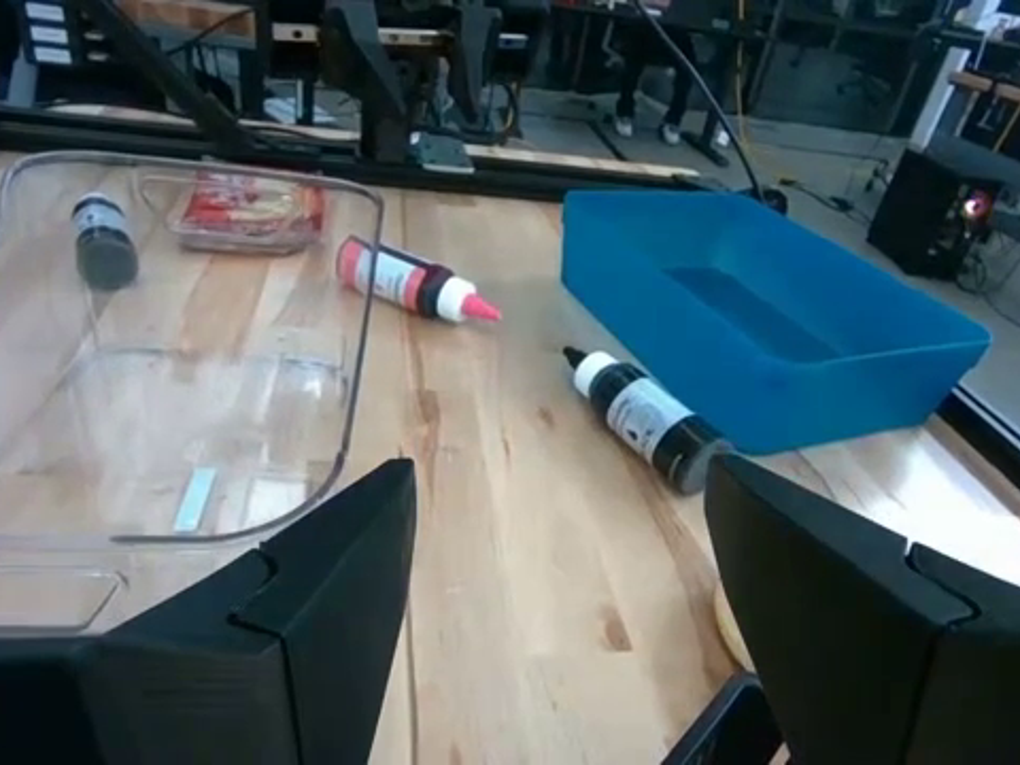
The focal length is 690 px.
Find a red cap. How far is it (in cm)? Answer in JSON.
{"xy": [477, 307], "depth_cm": 45.1}
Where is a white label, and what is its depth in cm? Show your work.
Location: (647, 411)
Edge pixels: (624, 438), (665, 392)
Size in pixels = √((665 − 624)² + (438 − 392)²) = 62 px
Actual size ≈ 3.2 cm
Distance from the camera = focal length × actual size ÷ size in pixels = 690 × 3.2 ÷ 62 = 35.6 cm
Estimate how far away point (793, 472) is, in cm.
38.2
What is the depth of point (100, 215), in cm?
44.8
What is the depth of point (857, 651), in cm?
6.9
